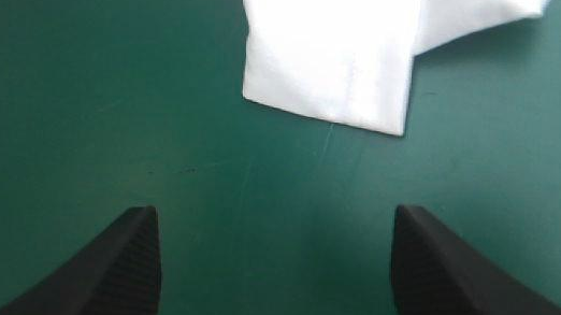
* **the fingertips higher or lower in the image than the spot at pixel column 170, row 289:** higher
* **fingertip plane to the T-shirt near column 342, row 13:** 4in
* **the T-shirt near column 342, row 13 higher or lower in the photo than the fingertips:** higher
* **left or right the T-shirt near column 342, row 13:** right
